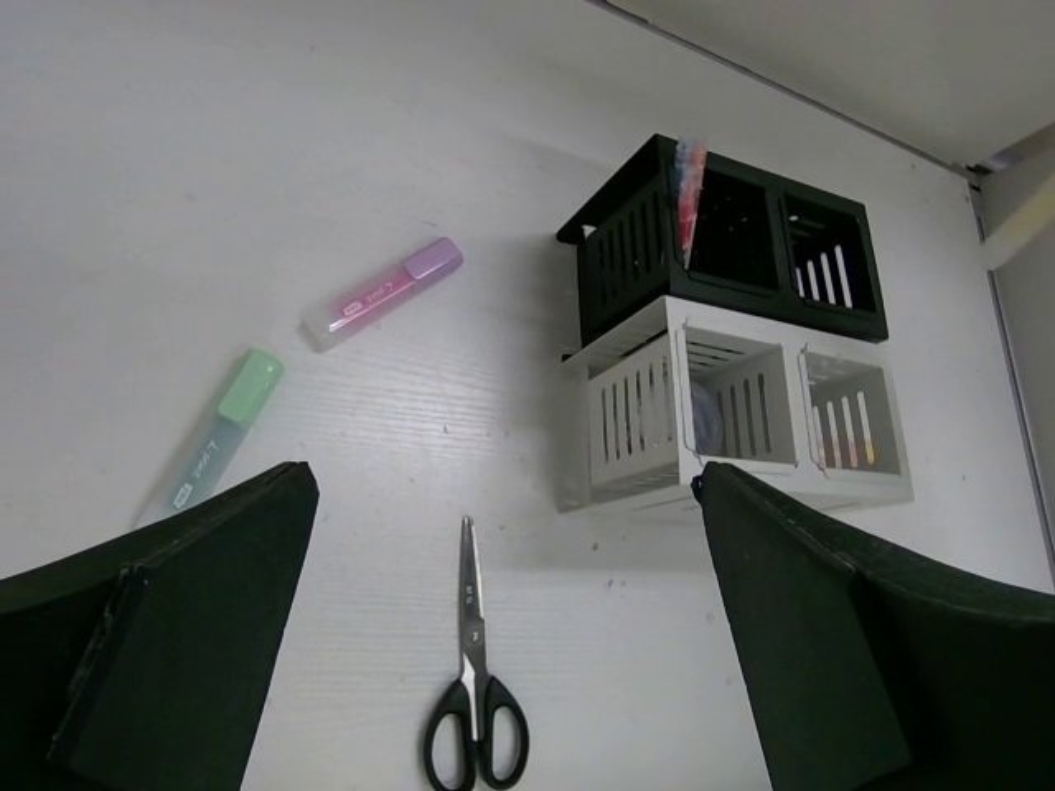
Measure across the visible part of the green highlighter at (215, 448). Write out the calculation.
True span ≈ 2.2 cm
Opposite edges: (195, 435), (231, 458)
Apparent span = √((231 - 195)² + (458 - 435)²) = 43 px
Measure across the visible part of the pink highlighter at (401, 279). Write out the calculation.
True span ≈ 11.4 cm
Opposite edges: (310, 335), (455, 247)
Apparent span = √((455 - 310)² + (335 - 247)²) = 170 px
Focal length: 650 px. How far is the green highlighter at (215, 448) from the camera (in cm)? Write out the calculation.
Depth = focal length × true span / apparent span = 650 × 2.2 / 43 = 33.3 cm
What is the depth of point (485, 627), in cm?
39.6
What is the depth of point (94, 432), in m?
0.331
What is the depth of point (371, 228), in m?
0.431
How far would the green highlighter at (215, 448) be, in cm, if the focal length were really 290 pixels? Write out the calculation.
Depth = focal length × true span / apparent span = 290 × 2.2 / 43 = 14.8 cm
